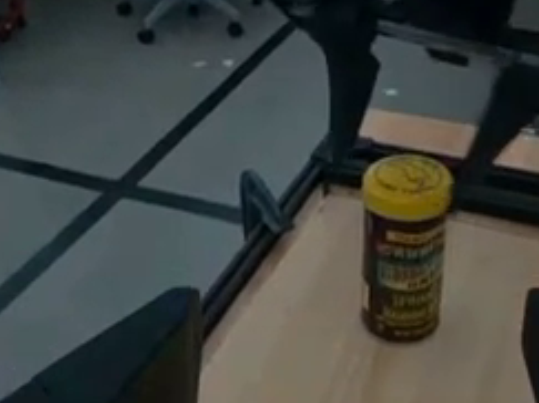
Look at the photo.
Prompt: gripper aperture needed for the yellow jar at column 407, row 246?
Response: 46 mm.

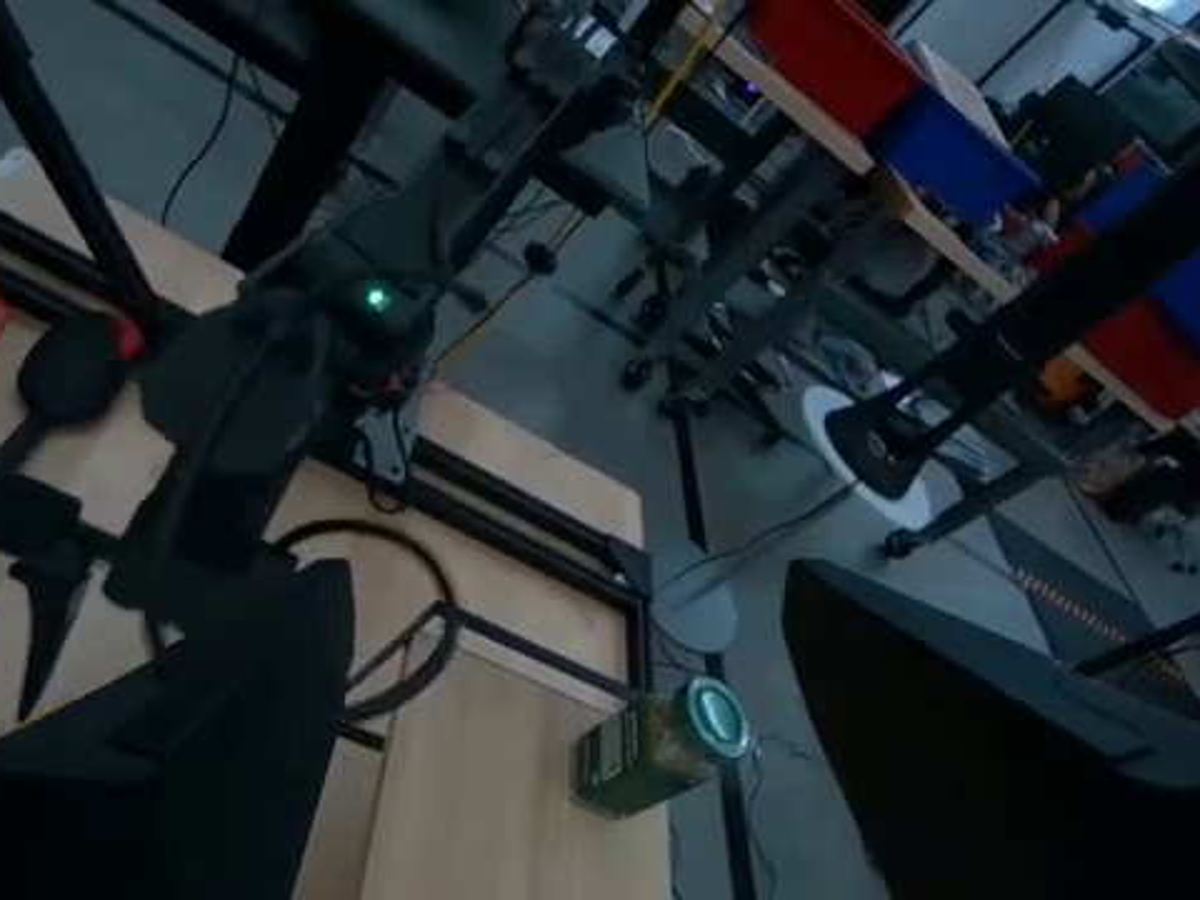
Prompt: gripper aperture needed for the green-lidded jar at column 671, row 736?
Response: 52 mm.

